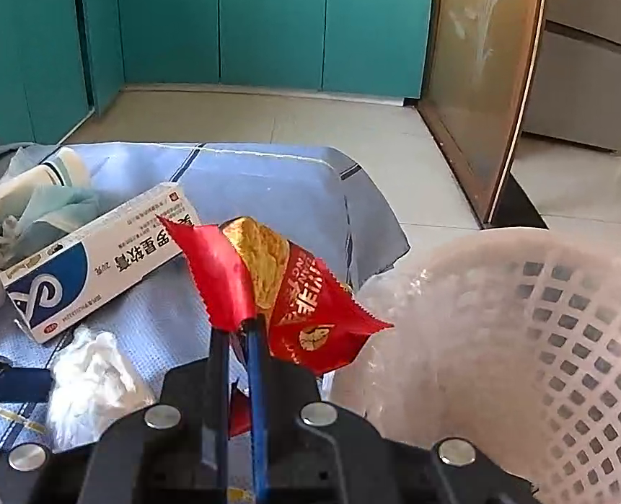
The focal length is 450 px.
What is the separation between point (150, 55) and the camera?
1638 millimetres

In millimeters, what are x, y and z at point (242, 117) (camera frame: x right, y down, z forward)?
(-245, -496, 1581)

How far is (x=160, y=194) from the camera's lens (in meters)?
0.278

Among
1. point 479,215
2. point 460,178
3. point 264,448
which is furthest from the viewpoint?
point 460,178

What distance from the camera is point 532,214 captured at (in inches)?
48.28

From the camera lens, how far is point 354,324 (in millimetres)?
140

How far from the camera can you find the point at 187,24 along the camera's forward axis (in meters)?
1.563

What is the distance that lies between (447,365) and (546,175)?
149.0 cm

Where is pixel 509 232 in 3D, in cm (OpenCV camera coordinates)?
(12.8, -1.0, 26.5)

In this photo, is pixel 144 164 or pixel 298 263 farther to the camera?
pixel 144 164

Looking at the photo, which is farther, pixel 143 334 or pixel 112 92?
pixel 112 92

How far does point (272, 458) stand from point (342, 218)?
292mm

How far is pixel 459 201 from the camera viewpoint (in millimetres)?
1262

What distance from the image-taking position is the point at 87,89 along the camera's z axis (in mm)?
1370

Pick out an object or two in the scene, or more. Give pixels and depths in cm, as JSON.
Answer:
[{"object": "basket", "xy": [572, 363], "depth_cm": 28.9}, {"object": "red wrapper", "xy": [283, 298], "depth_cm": 12.8}]

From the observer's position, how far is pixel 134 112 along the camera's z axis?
5.140 feet

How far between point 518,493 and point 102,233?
254 millimetres

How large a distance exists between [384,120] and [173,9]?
3.126 feet
